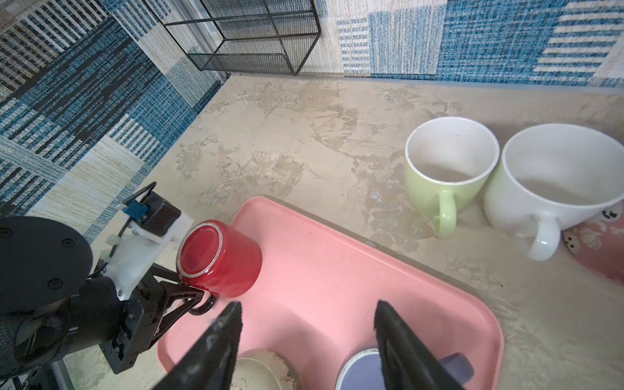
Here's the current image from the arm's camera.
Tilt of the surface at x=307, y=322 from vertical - 88 deg
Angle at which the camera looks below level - 55 deg
